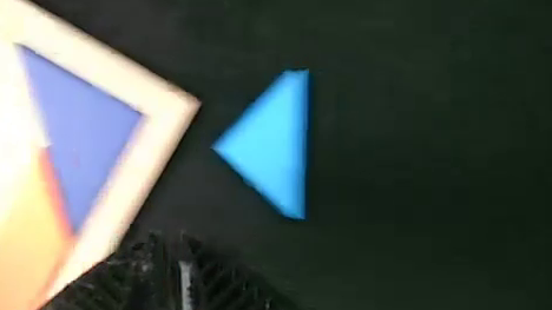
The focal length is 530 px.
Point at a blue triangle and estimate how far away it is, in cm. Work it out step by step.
Pixel: (264, 145)
Endpoints: (216, 142), (306, 145)
Size in pixels = √((306 − 216)² + (145 − 142)²) = 90 px
Real size ≈ 3.0 cm
Depth = focal length × real size / size in pixels = 530 × 3.0 / 90 = 17.7 cm
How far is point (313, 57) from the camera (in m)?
0.174
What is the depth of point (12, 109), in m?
0.174
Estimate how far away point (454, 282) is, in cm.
18.9
